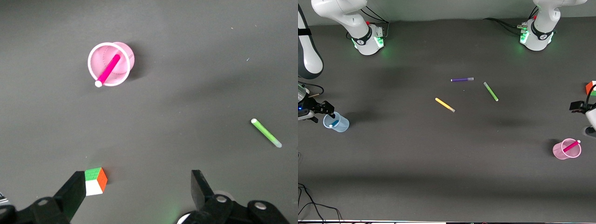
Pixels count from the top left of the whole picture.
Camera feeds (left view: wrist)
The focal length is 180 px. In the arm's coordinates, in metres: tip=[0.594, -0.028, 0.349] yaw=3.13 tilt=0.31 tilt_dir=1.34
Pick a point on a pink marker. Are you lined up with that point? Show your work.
Pink marker: at (108, 70)
Going straight down, the gripper lands at: (154, 87)
Gap right in the picture ≈ -0.095 m
Gap up in the picture ≈ 0.060 m
Picture right, in the arm's axes = (cos(yaw), sin(yaw)) = (cos(3.13), sin(3.13)) = (-1.000, 0.012)
Picture up, in the arm's axes = (-sin(yaw), cos(yaw)) = (-0.012, -1.000)
Move = gap right * picture right + gap up * picture up = -0.095 * (-1.000, 0.012) + 0.060 * (-0.012, -1.000) = (0.094, -0.061) m
Goal = tip + move = (0.594, -0.028) + (0.094, -0.061) = (0.688, -0.089) m
Length of the move = sqrt(0.094^2 + (-0.061)^2) = 0.112 m
Lined up (within 0.02 m)? 0.112 >= 0.02, so no
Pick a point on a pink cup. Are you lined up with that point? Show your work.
Pink cup: at (124, 52)
Going straight down, the gripper lands at: (154, 87)
Gap right in the picture ≈ -0.057 m
Gap up in the picture ≈ 0.095 m
Picture right, in the arm's axes = (cos(yaw), sin(yaw)) = (cos(3.13), sin(3.13)) = (-1.000, 0.012)
Picture up, in the arm's axes = (-sin(yaw), cos(yaw)) = (-0.012, -1.000)
Move = gap right * picture right + gap up * picture up = -0.057 * (-1.000, 0.012) + 0.095 * (-0.012, -1.000) = (0.056, -0.096) m
Goal = tip + move = (0.594, -0.028) + (0.056, -0.096) = (0.650, -0.124) m
Length of the move = sqrt(0.056^2 + (-0.096)^2) = 0.111 m
Lined up (within 0.02 m)? 0.111 >= 0.02, so no
